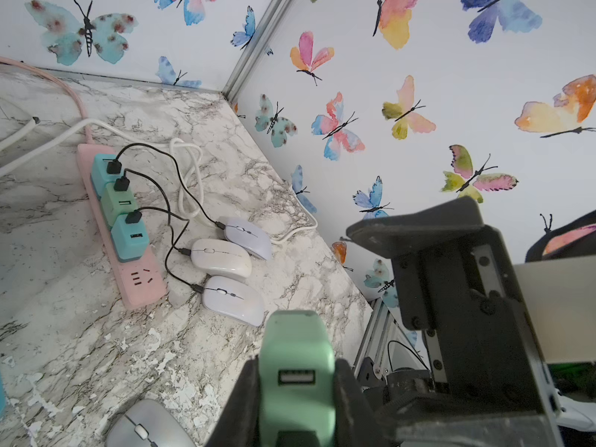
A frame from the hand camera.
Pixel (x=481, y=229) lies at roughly 14 centimeters from the camera.
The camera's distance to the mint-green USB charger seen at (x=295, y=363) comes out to 7 centimeters.
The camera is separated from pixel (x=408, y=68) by 56 centimeters.
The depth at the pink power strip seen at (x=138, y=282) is 30 centimeters.
